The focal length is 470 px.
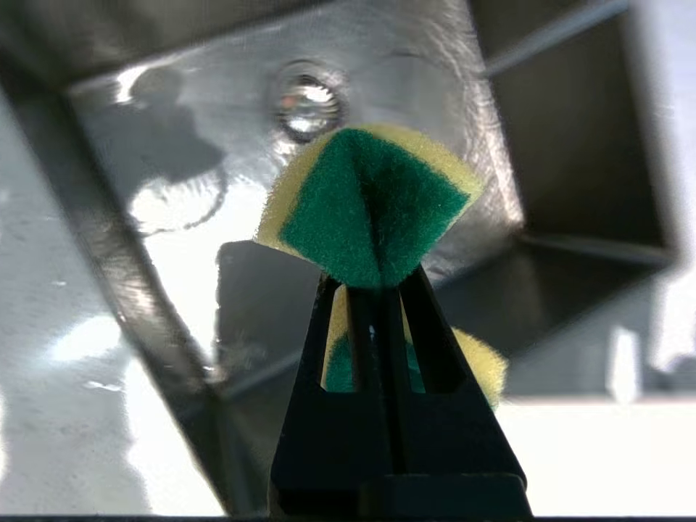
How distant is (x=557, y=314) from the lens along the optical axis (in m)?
0.48

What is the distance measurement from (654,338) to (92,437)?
0.55m

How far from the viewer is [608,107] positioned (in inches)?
19.67

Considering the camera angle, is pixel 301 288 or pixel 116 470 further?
pixel 301 288

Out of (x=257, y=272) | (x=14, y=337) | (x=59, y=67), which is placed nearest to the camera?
(x=14, y=337)

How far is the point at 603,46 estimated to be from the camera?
47.9 cm

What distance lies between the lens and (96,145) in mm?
478

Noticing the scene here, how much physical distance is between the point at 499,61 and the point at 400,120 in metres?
0.14

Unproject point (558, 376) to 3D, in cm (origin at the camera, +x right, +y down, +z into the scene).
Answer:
(20.9, 11.5, 47.5)

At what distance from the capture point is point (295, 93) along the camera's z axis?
0.56m

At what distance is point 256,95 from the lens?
0.54 metres

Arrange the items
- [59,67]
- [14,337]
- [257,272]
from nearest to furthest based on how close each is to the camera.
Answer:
[14,337] < [59,67] < [257,272]

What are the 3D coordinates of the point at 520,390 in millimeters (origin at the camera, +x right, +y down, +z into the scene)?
(164, 124, 457)

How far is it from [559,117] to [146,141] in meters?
0.47

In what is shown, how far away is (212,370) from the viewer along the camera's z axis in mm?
529

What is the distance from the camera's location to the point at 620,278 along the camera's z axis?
1.655ft

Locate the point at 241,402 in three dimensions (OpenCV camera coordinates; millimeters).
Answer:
(-121, 161, 526)

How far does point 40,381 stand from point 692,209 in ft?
2.07

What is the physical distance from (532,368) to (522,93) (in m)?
0.34

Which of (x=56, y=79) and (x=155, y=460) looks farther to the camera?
(x=56, y=79)

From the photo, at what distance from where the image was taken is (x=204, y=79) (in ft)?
1.70

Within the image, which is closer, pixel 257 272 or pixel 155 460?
pixel 155 460

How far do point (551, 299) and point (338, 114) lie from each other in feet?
1.07
